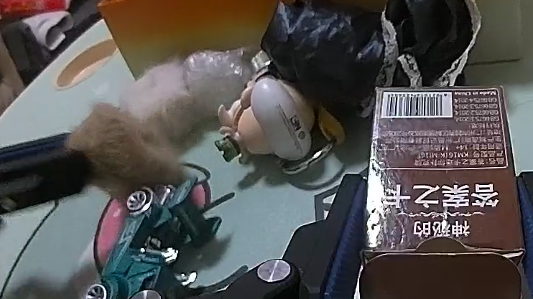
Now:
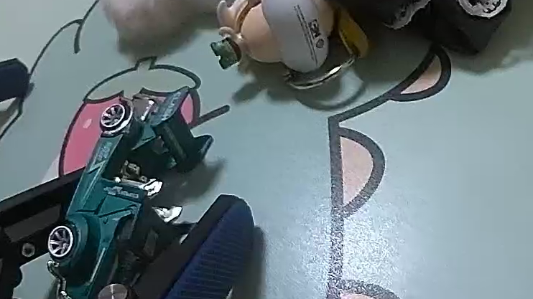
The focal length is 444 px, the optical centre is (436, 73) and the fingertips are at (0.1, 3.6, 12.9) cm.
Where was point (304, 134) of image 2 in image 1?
[297, 211]
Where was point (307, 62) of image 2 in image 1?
[293, 151]
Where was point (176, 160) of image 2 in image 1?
[191, 237]
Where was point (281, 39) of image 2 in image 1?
[269, 134]
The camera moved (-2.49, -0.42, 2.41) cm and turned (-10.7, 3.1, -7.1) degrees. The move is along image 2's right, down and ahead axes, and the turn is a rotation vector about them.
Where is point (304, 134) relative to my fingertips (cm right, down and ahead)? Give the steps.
Match in image 1: (297, 211)
Lens distortion: too large to triangulate
Depth ≈ 14.0 cm
Right of the camera ≈ -4.3 cm
Down from the camera ≈ 2.0 cm
Offset = (right, down, depth) - fingertips = (-4.3, 2.0, 14.0) - (0.1, 3.6, 12.9) = (-4.4, -1.6, 1.1) cm
Between the fingers? maybe
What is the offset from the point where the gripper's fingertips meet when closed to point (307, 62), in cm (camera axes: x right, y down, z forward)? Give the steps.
Match in image 1: (293, 151)
Lens distortion: too large to triangulate
Depth ≈ 14.7 cm
Right of the camera = (x - centre x) * depth / focal length = (307 - 436) * 14.7 / 444 = -4.3 cm
Down from the camera = (y - centre y) * depth / focal length = (62 - 73) * 14.7 / 444 = -0.4 cm
Offset = (right, down, depth) - fingertips = (-4.3, -0.4, 14.7) - (0.1, 3.6, 12.9) = (-4.4, -4.0, 1.8) cm
Between the fingers? no
